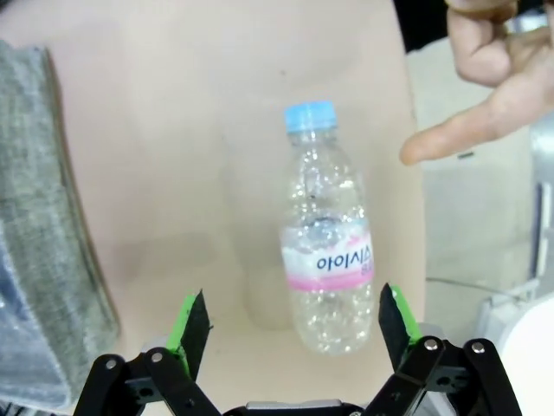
Tell me the distance from the viewpoint to the bottle near (327, 252). In millimeters, please. About 184 mm.
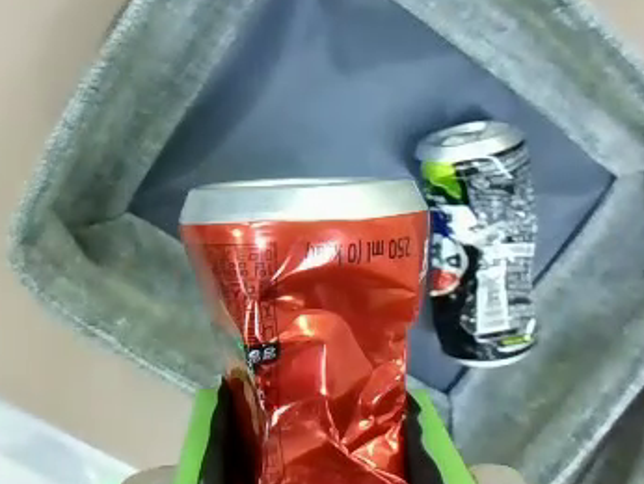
Tell me the distance from the viewpoint to the red can near (317, 410). In millimeters, please. About 121 mm.
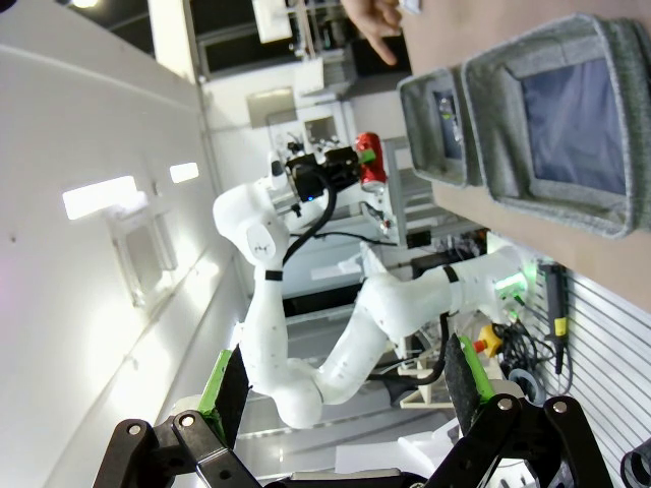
Tell me the distance from the viewpoint to the baskets near (570, 113). In millimeters, please. About 379 mm.
